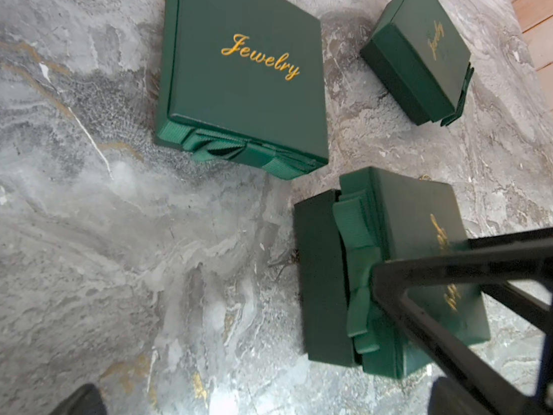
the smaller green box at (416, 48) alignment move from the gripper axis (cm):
11.3 right and 7.3 up
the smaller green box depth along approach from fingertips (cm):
20.8
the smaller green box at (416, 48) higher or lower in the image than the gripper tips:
higher
